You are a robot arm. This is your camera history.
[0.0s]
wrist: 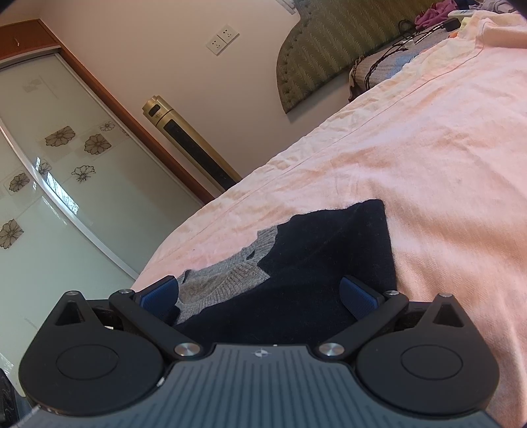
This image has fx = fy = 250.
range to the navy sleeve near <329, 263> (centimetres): 13.0
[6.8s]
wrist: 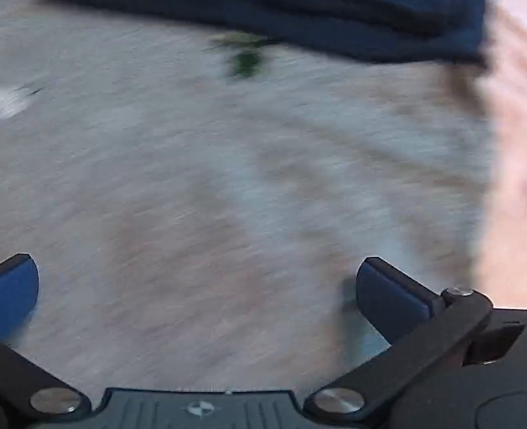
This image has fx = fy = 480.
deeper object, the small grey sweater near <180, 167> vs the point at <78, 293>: small grey sweater near <180, 167>
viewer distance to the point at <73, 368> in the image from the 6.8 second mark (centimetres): 12.3
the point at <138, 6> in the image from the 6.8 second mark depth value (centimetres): 26.9
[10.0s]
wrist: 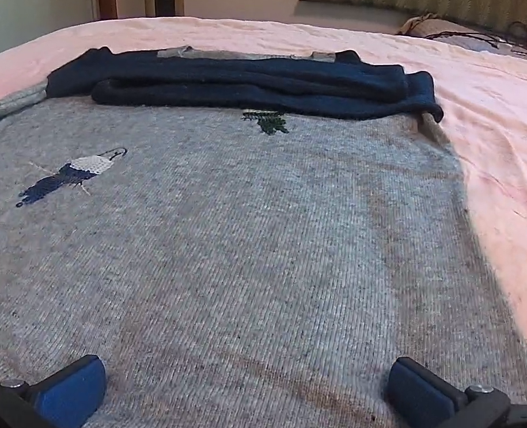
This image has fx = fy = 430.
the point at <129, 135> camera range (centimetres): 27.4
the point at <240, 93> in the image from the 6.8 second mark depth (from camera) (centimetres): 21.7
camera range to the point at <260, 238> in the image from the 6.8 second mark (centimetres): 15.9
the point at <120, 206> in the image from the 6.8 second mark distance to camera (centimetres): 16.0
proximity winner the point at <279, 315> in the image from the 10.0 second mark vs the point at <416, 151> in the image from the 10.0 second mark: point at <279, 315> in the image from the 10.0 second mark
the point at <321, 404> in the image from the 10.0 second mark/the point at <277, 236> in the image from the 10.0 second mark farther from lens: point at <277, 236> in the image from the 10.0 second mark
